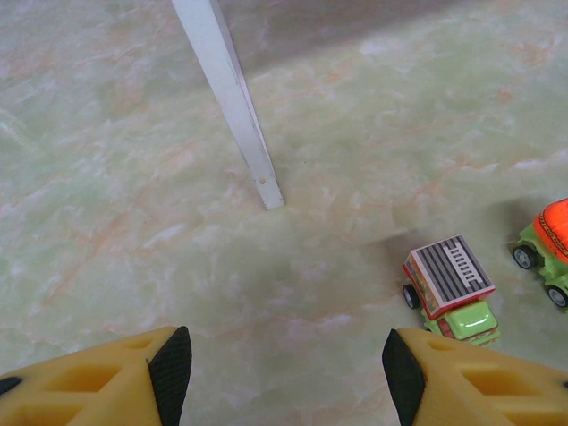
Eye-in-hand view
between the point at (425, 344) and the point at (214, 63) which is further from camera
the point at (214, 63)
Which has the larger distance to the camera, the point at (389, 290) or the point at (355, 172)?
the point at (355, 172)
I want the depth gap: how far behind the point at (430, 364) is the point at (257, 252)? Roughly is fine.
~15 centimeters
